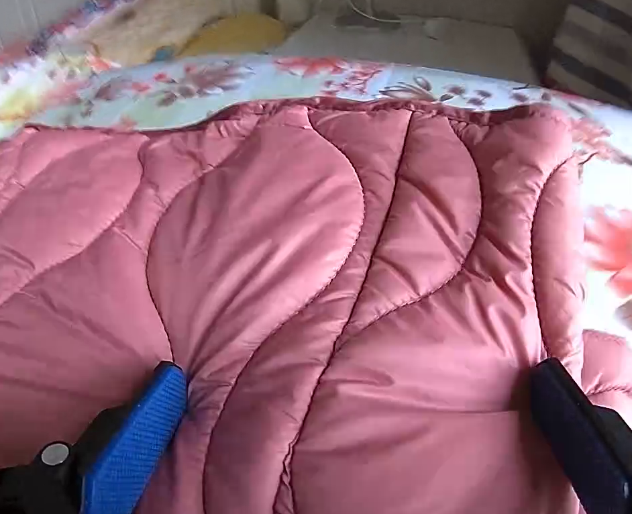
Please report the distance between the lens and the spot at (184, 5). Answer in metres. Just the number.
0.843
Find the real distance, not the image one, between the spot at (410, 250) and the spot at (390, 506). Answer in metres. Just the number.
0.073
which one closer to camera, the spot at (390, 506) or the spot at (410, 250)?
spot at (390, 506)
Checking: how far is the spot at (282, 74) from my camera right now, in metres? Just the number.
0.345
What depth does the camera see the spot at (467, 184) at, in metres? Just the number.
0.137
So how far away from us is the spot at (78, 454) in this picture, in metres? Just the number.
0.069
How distant is the spot at (614, 156) from the spot at (282, 74), in metres? Just the number.
0.282
